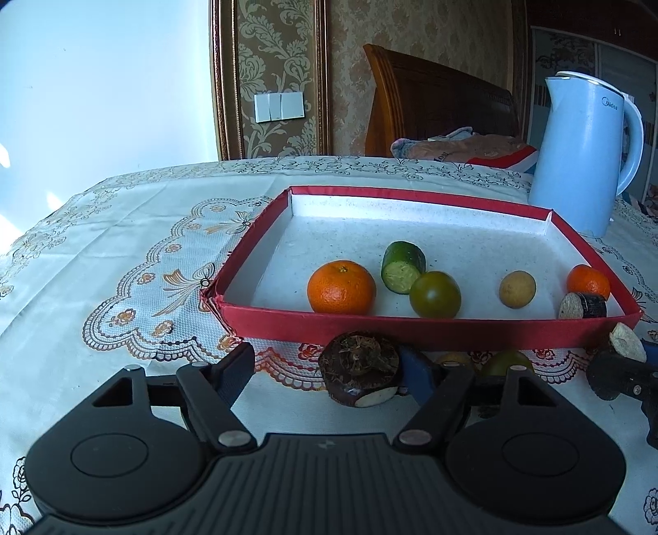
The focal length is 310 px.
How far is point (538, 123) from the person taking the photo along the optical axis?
2.597 metres

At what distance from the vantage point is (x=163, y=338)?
0.183 m

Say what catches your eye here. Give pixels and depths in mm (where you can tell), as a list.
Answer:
- tablecloth (123,255): 280 mm
- longan (517,289): 190 mm
- green tomato (435,294): 183 mm
- dark water chestnut (360,368)

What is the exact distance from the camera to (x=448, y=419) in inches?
2.54

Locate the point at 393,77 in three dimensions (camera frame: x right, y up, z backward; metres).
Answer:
(0.274, 0.783, -1.030)

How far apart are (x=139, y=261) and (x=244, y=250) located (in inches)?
5.18

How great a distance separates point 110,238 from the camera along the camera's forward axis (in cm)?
31.7

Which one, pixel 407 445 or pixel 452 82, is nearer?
pixel 407 445

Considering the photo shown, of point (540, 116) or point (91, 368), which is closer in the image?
point (91, 368)

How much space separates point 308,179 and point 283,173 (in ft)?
0.198

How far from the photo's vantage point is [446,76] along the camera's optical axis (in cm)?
127.9

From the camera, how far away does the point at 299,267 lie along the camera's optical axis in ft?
0.833

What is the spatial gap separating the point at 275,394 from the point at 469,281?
174mm

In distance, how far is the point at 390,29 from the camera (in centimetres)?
101.7

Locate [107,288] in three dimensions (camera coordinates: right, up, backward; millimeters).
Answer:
(-199, -13, -232)

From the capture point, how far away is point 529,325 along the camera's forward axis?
151mm

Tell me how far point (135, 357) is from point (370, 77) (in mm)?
1293

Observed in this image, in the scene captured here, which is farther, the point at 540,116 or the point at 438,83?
the point at 540,116
